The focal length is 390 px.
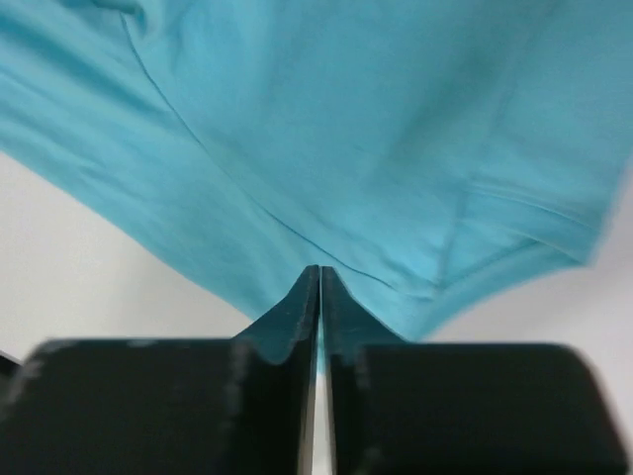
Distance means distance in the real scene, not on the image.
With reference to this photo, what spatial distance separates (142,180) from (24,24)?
3.64 inches

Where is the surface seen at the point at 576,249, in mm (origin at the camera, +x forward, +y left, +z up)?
(202, -134, -5)

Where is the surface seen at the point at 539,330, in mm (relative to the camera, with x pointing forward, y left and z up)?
(235, -134, -55)

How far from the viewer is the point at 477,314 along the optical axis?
23.8cm

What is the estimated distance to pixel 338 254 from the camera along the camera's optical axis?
23.1 centimetres

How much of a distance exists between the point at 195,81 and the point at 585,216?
0.21 metres

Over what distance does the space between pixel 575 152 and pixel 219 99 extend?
173 millimetres

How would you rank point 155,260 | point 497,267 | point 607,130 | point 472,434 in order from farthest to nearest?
point 155,260
point 497,267
point 607,130
point 472,434

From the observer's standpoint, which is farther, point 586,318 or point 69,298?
point 69,298

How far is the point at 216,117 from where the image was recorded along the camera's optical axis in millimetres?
202

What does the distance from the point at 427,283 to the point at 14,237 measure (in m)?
0.29

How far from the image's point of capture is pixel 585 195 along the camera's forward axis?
0.609 ft

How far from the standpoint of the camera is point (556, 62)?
159 mm

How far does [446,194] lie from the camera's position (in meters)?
0.20

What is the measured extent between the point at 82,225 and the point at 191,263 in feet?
0.26

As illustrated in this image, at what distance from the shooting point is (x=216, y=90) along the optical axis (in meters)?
0.19

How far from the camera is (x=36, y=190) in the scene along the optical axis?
25.1 centimetres

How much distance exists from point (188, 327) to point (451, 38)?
25.8cm

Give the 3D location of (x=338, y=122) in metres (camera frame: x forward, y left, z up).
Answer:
(0.191, -0.009, 0.058)

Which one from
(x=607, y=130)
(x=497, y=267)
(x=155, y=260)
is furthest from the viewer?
(x=155, y=260)

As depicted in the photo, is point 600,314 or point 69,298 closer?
point 600,314

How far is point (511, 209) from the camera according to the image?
19.6 centimetres

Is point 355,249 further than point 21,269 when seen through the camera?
No
